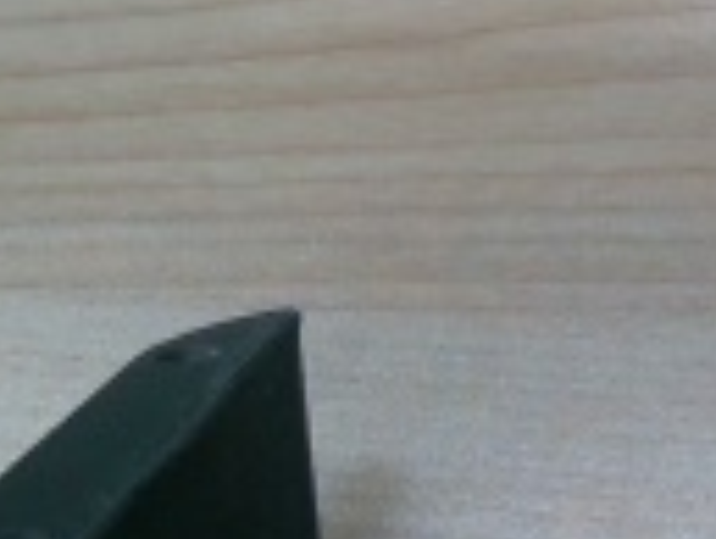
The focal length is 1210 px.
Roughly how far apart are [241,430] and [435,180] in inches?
1.94

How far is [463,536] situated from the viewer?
10.4cm

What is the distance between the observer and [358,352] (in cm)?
11.6

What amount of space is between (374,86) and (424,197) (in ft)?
0.05

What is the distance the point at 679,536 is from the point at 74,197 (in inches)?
2.76

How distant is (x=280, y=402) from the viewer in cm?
8.7

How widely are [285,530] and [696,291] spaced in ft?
0.15

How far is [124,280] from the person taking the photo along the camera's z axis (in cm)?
12.6

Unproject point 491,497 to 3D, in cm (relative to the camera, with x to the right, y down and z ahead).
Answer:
(1.2, 2.0, 10.5)

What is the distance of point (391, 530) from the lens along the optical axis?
0.11 metres

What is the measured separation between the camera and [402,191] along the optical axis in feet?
0.41

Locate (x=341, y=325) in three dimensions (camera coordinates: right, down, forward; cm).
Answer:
(-0.1, 0.5, 11.8)

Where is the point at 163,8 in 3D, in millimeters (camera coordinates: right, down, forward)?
(-20, -29, 144)

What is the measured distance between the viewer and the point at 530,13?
13.2 cm

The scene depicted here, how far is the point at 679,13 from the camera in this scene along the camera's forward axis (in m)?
0.13

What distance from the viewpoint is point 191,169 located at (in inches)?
5.17

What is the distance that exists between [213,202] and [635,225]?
0.139ft
